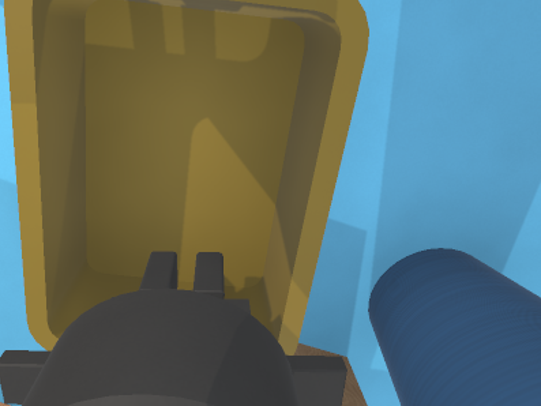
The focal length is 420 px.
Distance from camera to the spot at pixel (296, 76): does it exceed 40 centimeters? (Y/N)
N

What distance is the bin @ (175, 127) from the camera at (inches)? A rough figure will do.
6 inches

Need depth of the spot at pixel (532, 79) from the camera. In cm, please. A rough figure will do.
18 centimeters

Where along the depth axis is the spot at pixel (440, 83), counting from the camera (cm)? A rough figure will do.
17 centimeters

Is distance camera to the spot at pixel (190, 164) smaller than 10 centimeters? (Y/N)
N

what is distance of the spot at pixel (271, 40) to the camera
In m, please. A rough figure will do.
0.16 meters

